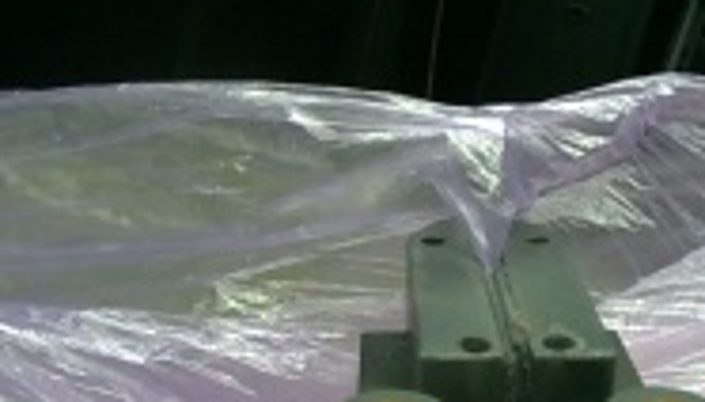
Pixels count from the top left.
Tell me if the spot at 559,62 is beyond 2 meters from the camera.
No
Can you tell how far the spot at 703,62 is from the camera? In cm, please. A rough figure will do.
200 centimeters from the camera.
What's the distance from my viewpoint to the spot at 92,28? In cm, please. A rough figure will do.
142 centimeters from the camera.
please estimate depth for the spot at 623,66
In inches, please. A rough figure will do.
About 62 inches from the camera.
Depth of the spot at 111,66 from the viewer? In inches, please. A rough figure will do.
Around 58 inches.
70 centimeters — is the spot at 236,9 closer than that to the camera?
No
